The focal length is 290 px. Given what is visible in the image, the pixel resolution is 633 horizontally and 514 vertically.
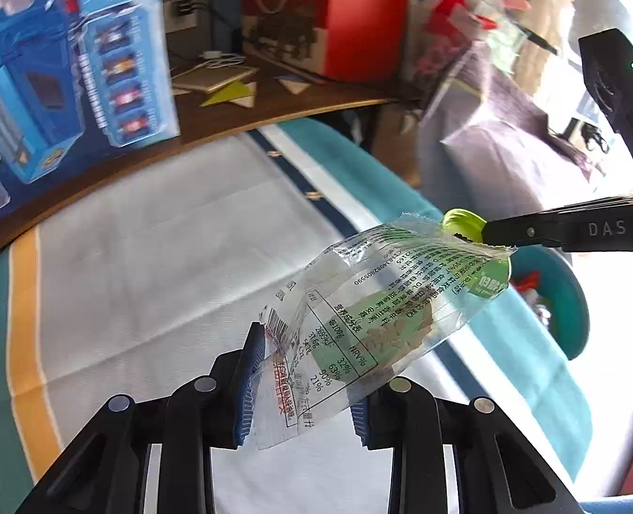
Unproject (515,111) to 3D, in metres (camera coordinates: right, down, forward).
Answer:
(0.509, -0.366, 0.531)

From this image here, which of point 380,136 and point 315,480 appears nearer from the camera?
point 315,480

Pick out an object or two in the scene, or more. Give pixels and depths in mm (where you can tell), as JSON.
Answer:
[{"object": "lid", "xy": [460, 222], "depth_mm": 168}, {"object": "clear plastic snack wrapper", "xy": [368, 311]}, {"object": "wooden desk", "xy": [288, 96], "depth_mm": 409}]

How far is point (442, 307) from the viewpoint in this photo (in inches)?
3.24

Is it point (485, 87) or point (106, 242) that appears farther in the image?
point (485, 87)

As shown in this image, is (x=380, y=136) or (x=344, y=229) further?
(x=380, y=136)

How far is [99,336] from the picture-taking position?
0.602ft

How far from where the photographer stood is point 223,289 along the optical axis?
0.742 ft

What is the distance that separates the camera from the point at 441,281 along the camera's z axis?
0.286ft

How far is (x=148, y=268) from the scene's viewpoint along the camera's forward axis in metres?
0.23

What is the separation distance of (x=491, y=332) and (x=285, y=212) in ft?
0.76

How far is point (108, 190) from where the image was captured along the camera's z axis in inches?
10.73

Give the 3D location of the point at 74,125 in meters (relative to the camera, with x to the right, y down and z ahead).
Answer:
(-0.271, -0.152, 0.213)

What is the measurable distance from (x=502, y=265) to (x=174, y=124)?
0.37 m

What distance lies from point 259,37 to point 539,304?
31.07 inches

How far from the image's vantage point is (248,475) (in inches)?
5.73

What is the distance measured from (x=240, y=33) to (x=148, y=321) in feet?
2.40

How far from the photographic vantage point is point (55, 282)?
0.20 meters
